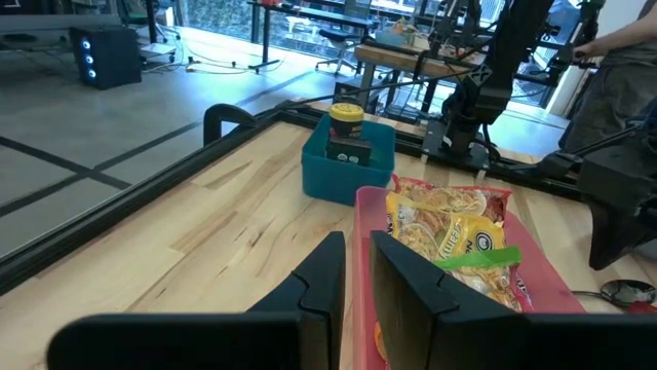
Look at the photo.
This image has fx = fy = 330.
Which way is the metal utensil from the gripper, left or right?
right
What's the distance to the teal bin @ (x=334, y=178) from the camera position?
448 mm
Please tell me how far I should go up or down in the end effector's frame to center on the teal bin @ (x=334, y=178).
down by 85 mm
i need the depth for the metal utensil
375 mm
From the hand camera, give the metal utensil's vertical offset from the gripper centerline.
down by 185 mm
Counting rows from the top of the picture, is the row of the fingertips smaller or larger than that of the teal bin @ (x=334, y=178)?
larger
